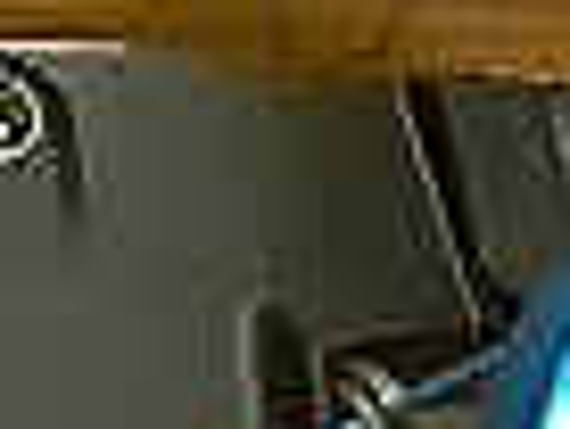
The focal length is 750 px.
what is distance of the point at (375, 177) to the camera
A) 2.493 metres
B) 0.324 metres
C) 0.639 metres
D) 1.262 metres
C) 0.639 metres
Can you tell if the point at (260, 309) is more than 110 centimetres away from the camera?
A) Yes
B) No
B) No
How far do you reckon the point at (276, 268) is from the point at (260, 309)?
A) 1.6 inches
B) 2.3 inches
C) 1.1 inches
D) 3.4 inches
B) 2.3 inches
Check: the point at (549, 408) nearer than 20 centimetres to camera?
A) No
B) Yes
B) Yes
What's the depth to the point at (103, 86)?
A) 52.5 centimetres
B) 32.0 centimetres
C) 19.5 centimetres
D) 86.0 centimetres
A) 52.5 centimetres
